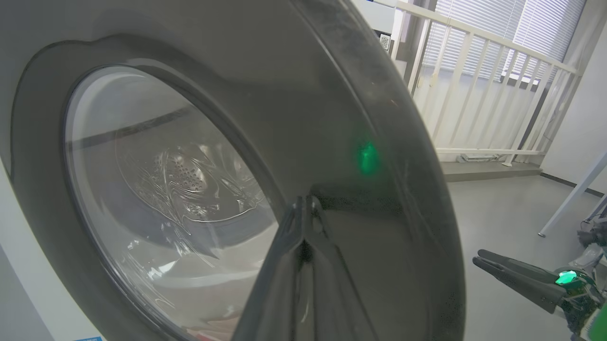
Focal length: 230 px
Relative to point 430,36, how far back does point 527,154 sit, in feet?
1.4
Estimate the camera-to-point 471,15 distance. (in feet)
4.4
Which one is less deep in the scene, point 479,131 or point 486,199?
point 486,199
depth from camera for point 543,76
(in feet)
5.3
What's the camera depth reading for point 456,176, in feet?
5.5
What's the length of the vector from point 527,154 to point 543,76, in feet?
2.0
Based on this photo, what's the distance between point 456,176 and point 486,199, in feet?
0.9
